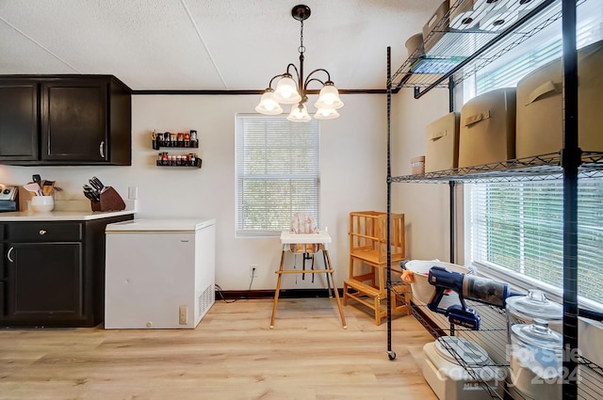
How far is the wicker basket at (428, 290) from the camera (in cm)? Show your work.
Edge pixels: (403, 270), (469, 270)
Physical size ≈ 36.0 cm
Size in pixels = 469 - 403 = 66 px
Focal length ≈ 240 px
Distance = focal length × physical size / size in pixels = 240 × 36.0 / 66 = 130.9 cm
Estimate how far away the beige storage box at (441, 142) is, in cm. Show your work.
Edge pixels: (442, 116), (441, 171)
Physical size ≈ 29.1 cm
Size in pixels = √((442 - 441)² + (171 - 116)²) = 55 px
Distance = focal length × physical size / size in pixels = 240 × 29.1 / 55 = 127.0 cm
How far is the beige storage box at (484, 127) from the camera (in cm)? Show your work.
Edge pixels: (487, 91), (487, 164)
Physical size ≈ 29.6 cm
Size in pixels = 164 - 91 = 73 px
Distance = focal length × physical size / size in pixels = 240 × 29.6 / 73 = 97.3 cm
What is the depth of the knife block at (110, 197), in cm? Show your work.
Edge pixels: (90, 203), (125, 203)
Physical size ≈ 35.3 cm
Size in pixels = 125 - 90 = 35 px
Distance = focal length × physical size / size in pixels = 240 × 35.3 / 35 = 242.1 cm
